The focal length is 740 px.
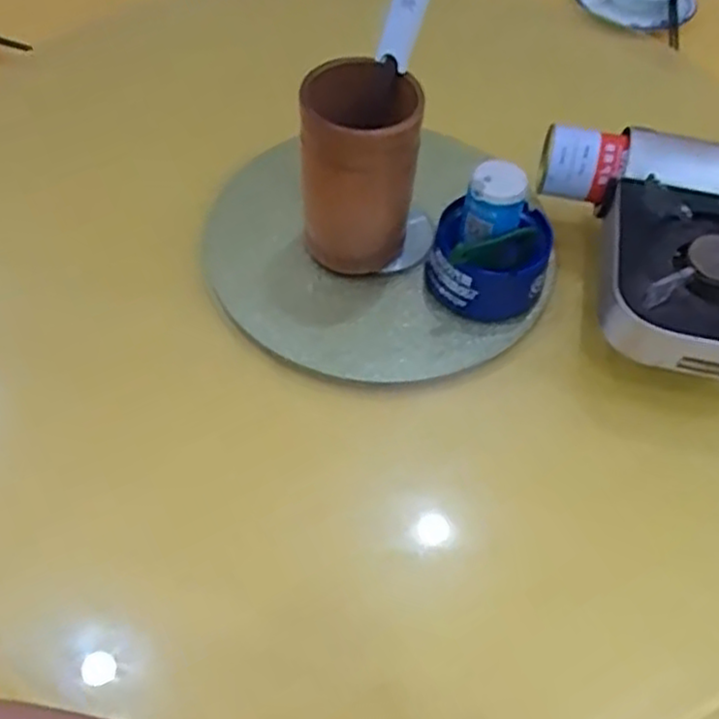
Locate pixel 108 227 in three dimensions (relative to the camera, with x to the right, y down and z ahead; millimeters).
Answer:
(-401, -211, 1186)

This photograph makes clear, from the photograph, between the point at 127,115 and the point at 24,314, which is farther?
the point at 24,314

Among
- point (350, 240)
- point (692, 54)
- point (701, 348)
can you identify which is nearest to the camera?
point (701, 348)

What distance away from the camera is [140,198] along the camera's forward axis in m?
1.165

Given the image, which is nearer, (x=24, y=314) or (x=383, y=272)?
(x=383, y=272)

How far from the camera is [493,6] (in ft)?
3.564

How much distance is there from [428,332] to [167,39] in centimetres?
63.5

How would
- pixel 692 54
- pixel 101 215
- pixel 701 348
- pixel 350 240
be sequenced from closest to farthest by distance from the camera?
pixel 701 348 < pixel 350 240 < pixel 692 54 < pixel 101 215

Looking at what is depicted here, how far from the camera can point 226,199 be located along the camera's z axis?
0.793 meters

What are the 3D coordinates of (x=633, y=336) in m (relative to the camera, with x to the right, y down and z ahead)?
(0.232, -0.019, 0.630)

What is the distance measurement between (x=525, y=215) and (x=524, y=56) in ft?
1.796

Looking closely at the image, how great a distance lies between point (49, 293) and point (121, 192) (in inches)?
9.36

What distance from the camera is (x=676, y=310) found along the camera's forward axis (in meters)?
0.599

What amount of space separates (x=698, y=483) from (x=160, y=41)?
2.840ft

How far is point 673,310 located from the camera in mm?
599

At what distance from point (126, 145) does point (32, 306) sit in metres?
0.344

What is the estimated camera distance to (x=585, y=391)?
0.662 meters

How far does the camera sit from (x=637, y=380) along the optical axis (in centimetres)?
68.3

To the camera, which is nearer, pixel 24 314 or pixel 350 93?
pixel 350 93

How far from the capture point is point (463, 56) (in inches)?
43.71

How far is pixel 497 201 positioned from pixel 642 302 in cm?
14.7

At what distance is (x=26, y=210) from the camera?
112.5 centimetres

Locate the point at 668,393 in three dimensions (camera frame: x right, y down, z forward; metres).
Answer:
(0.282, 0.031, 0.679)
